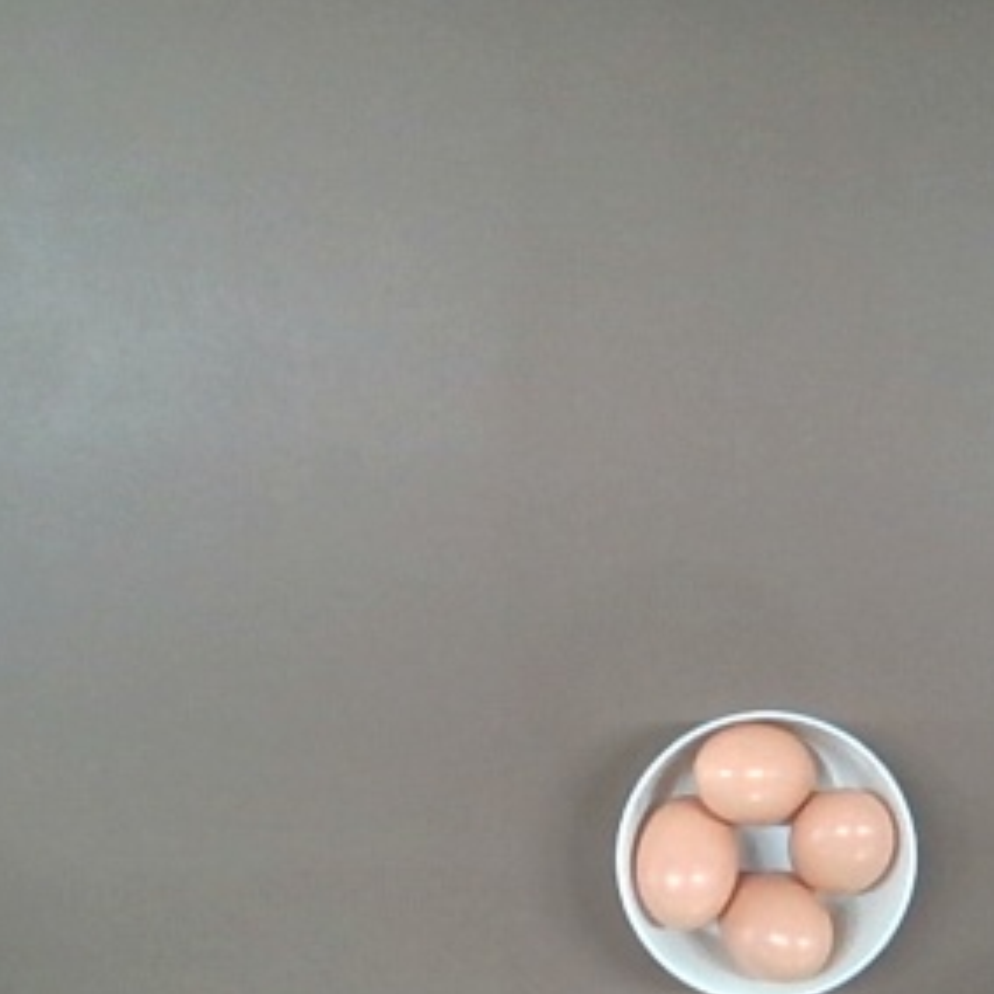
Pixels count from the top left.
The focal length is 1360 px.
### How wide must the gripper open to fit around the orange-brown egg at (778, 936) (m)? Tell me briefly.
To grasp the orange-brown egg at (778, 936), the gripper must open about 0.044 m.

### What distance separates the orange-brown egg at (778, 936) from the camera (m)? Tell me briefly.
The orange-brown egg at (778, 936) is at a depth of 0.548 m.

